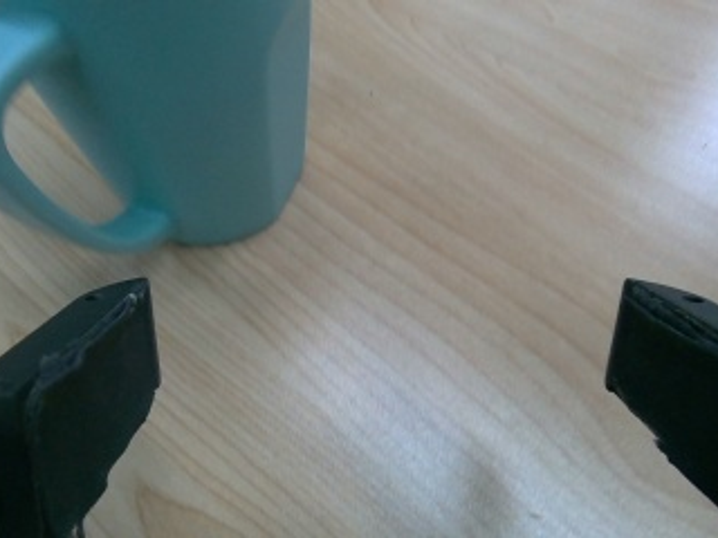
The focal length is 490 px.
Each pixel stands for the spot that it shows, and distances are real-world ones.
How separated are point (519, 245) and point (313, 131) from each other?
99 mm

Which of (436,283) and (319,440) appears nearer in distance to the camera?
(319,440)

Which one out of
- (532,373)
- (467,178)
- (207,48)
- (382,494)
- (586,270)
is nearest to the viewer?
(207,48)

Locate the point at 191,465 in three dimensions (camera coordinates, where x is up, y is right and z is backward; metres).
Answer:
(-0.056, -0.047, -0.135)

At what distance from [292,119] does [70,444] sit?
0.13 m

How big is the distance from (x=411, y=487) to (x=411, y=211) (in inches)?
3.87

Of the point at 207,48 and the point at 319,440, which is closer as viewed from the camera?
the point at 207,48

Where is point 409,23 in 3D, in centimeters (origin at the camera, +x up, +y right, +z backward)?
(12.9, 2.6, -25.6)

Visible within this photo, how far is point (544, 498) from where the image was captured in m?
0.13

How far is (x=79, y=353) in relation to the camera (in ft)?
0.21

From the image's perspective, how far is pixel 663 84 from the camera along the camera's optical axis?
0.23 m

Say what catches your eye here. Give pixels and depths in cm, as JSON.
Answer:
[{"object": "mug", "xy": [189, 110], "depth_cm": 12.2}]

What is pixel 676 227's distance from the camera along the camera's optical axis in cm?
18.8

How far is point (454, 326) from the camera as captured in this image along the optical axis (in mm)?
162

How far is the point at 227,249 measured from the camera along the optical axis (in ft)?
0.58

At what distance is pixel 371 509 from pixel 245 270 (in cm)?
8.8

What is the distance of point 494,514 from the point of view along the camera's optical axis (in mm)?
132

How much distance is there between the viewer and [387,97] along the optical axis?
224mm
